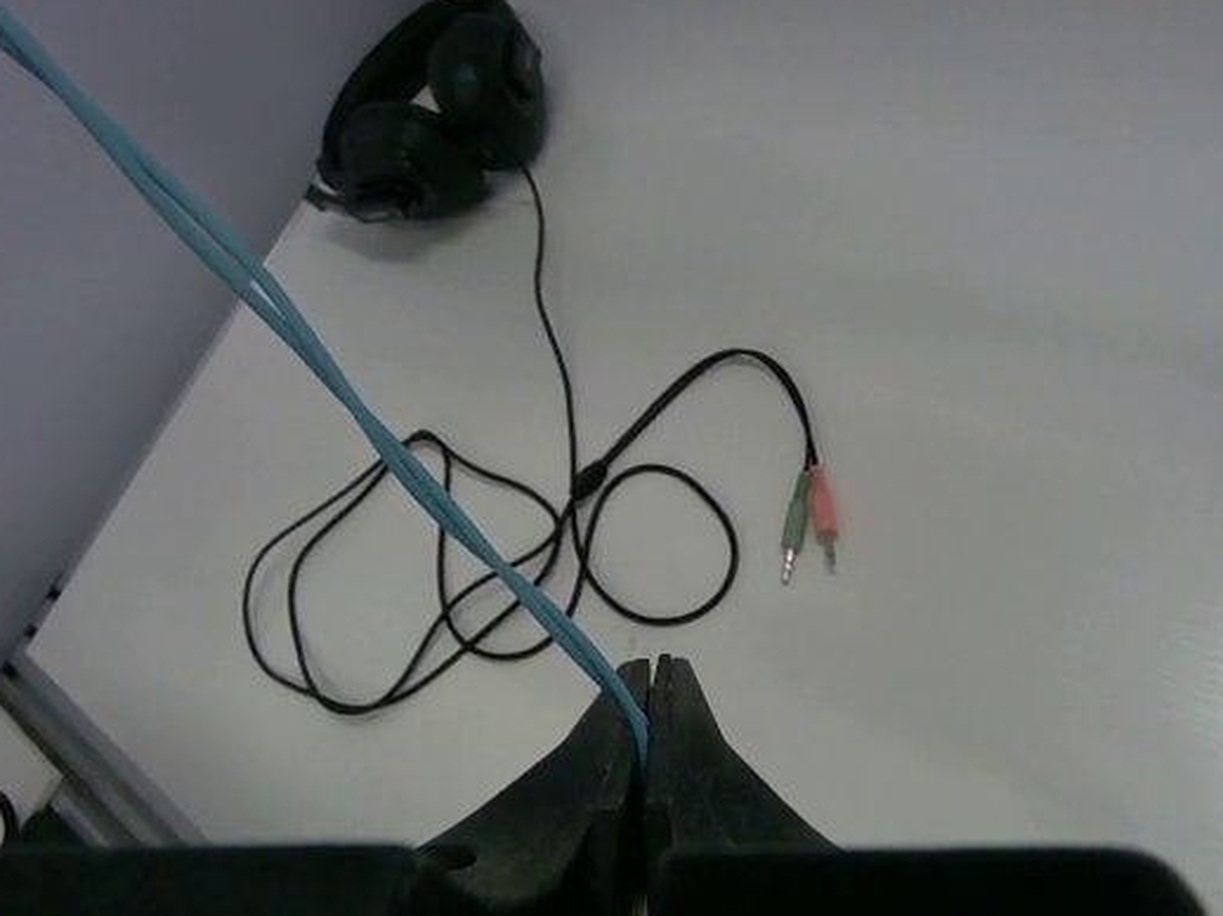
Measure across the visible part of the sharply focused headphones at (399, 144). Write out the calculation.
Real size ≈ 16.2 cm
Opposite edges: (323, 206), (530, 39)
Size in pixels = √((530 − 323)² + (206 − 39)²) = 266 px
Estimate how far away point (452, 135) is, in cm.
51.7
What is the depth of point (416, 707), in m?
0.44
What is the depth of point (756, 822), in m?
0.08
